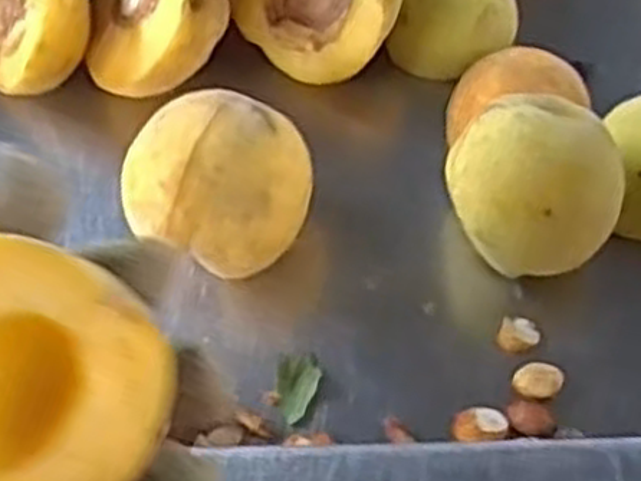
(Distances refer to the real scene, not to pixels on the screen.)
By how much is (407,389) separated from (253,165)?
0.328 feet

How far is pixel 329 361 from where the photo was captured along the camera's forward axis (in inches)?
15.45

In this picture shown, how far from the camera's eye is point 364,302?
401mm

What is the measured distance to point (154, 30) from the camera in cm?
42.3

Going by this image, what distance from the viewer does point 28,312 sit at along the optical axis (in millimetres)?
239

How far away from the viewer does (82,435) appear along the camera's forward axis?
0.244m

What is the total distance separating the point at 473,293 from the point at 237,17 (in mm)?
157

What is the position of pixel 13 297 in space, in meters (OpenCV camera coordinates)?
(-0.066, 0.013, 0.236)

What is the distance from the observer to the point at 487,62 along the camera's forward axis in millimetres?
427

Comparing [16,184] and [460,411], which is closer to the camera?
[16,184]

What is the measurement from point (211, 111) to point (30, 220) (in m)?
0.128

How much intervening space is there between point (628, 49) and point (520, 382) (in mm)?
175

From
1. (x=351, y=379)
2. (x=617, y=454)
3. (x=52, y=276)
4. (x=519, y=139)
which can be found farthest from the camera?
(x=351, y=379)

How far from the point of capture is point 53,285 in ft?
0.789

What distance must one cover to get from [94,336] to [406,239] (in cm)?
19.4

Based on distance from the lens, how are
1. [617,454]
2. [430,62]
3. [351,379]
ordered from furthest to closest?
1. [430,62]
2. [351,379]
3. [617,454]

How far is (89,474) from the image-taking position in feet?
0.798

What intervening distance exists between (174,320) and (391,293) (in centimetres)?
8.3

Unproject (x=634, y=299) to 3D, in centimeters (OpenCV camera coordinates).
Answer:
(12.4, 2.3, 40.0)

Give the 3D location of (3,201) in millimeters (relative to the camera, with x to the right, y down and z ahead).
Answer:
(-71, -9, 244)

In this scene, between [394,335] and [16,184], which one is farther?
[394,335]

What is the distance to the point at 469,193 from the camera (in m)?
0.367
